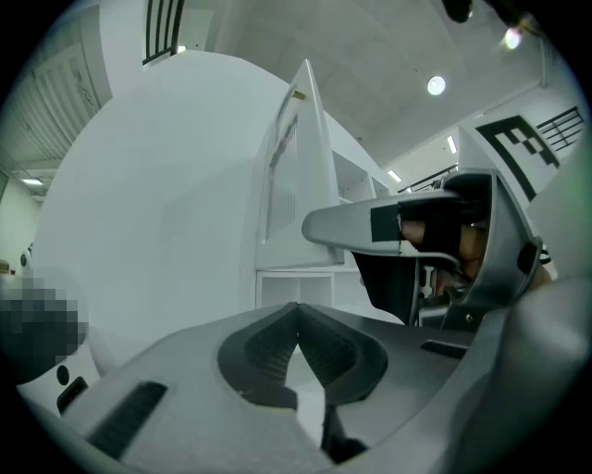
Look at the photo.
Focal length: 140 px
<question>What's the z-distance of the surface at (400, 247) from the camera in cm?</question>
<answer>6.2cm</answer>
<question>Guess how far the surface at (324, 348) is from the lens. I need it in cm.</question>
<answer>7.4cm</answer>
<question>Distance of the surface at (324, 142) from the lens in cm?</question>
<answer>14.9cm</answer>
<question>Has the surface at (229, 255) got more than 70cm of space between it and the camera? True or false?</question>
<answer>false</answer>
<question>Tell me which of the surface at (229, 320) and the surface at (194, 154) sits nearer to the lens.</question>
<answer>the surface at (229, 320)</answer>
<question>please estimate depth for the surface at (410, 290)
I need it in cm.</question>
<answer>8.6cm</answer>
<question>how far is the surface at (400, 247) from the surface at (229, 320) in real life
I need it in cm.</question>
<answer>10.5cm</answer>
